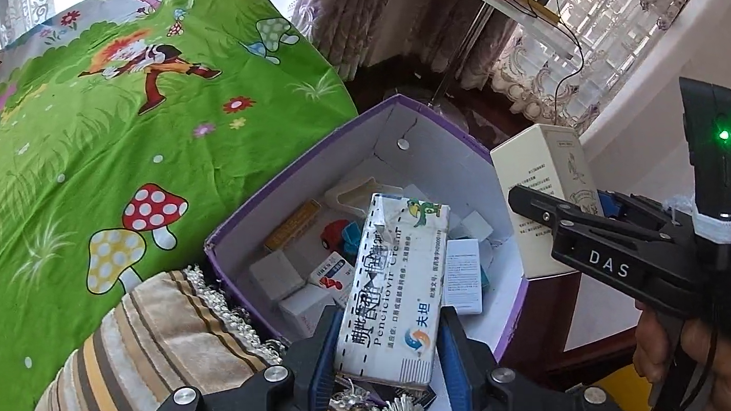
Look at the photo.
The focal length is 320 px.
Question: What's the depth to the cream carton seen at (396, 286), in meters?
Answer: 0.109 m.

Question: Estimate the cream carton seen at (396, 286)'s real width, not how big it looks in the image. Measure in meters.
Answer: 0.032 m.

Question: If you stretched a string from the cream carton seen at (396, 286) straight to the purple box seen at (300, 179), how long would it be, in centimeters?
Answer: 22.0 cm.

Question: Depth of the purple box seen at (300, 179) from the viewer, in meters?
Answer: 0.298 m.

